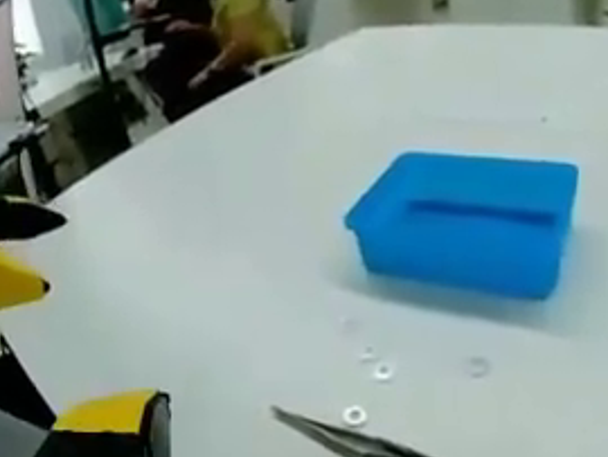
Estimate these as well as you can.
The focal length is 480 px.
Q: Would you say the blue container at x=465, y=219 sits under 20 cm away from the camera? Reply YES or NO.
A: NO.
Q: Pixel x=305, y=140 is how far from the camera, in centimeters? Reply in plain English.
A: Relative to the camera, pixel x=305, y=140 sits at a depth of 66.5 cm.
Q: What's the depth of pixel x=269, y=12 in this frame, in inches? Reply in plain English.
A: The estimated depth of pixel x=269, y=12 from the camera is 78.0 in.
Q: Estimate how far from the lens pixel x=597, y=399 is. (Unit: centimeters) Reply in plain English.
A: Along the camera's viewing axis, pixel x=597, y=399 is 23.2 cm out.
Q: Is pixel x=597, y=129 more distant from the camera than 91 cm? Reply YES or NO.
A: NO.
